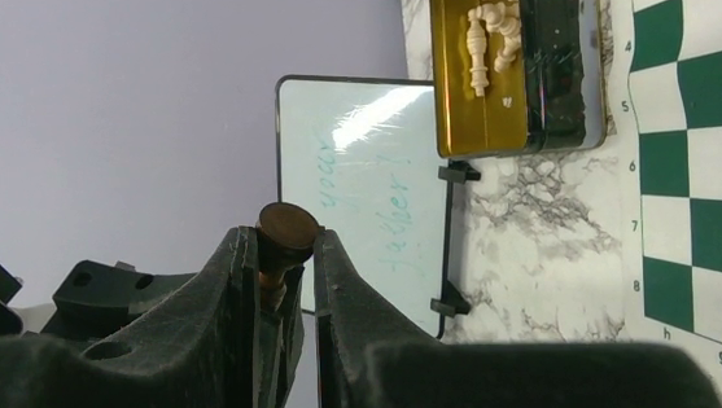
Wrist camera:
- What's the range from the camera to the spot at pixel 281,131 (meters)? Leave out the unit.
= 0.650
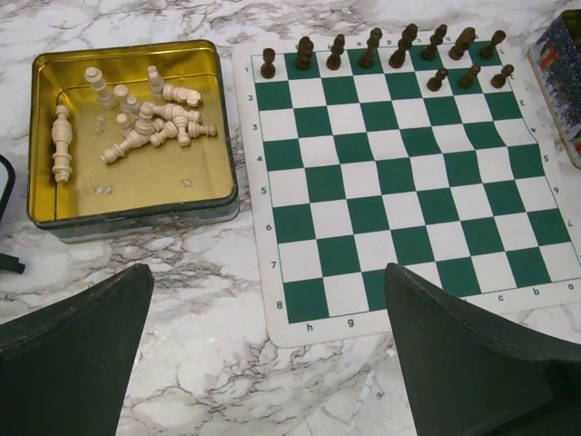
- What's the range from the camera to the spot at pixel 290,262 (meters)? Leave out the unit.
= 0.367
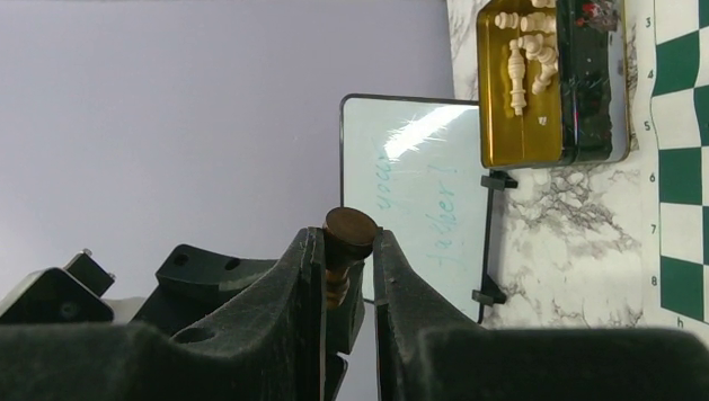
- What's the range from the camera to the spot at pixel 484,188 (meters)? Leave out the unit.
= 0.588
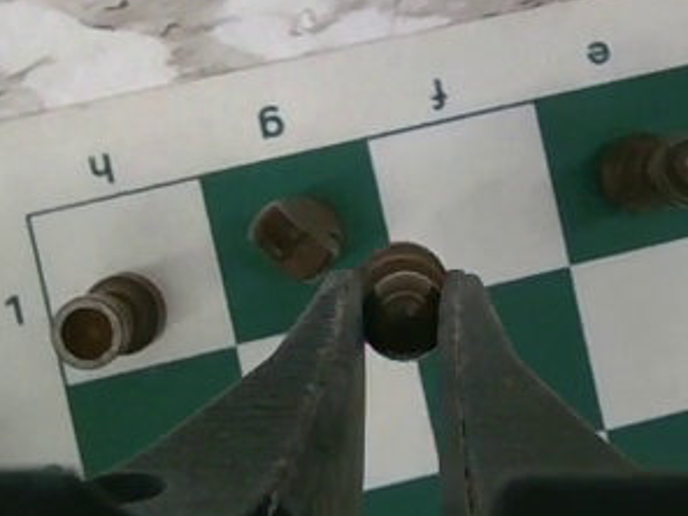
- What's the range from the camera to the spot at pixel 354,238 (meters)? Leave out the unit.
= 0.221
